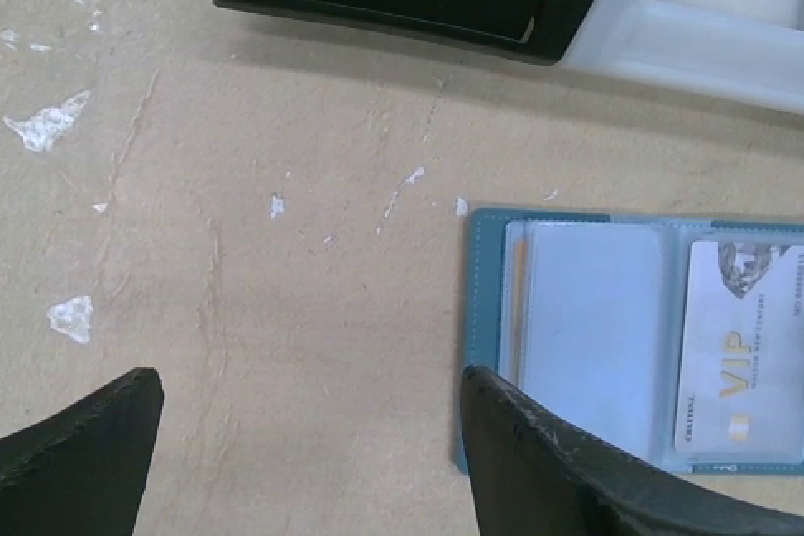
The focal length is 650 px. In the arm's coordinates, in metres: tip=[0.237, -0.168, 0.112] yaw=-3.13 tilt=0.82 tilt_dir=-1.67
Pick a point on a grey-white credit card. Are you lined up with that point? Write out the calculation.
Grey-white credit card: pixel (753, 291)
Where the gripper would land if it went straight down: (289, 334)
Gap right in the image ≈ 0.184 m
Gap up in the image ≈ 0.016 m
Image right, in the arm's axes = (cos(yaw), sin(yaw)) = (cos(-3.13), sin(-3.13)) = (-1.000, -0.012)
Image up, in the arm's axes = (-sin(yaw), cos(yaw)) = (0.012, -1.000)
Move = gap right · image right + gap up · image up = 0.184 · (-1.000, -0.012) + 0.016 · (0.012, -1.000) = (-0.184, -0.018) m
Goal = tip + move = (0.237, -0.168) + (-0.184, -0.018) = (0.053, -0.186) m
Length of the move = √((-0.184)² + (-0.018)²) = 0.185 m
Lined up (within 0.02 m)? 0.185 ≥ 0.02, so no
